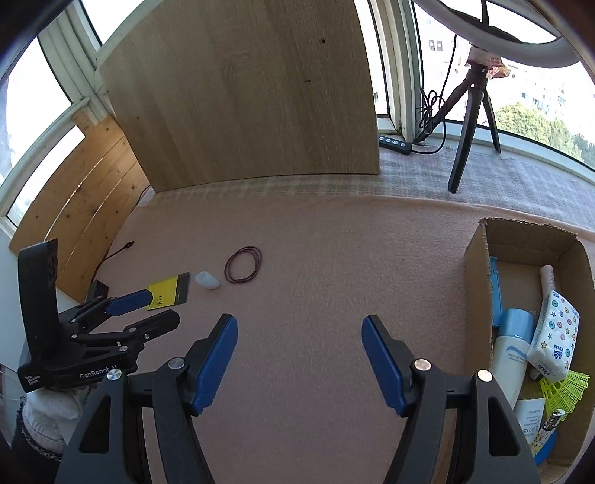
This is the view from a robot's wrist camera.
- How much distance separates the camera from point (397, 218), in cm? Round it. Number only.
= 27
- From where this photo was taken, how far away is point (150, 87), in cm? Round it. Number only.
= 28
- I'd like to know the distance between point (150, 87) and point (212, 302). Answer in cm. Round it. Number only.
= 42
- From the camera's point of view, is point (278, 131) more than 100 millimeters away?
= Yes.
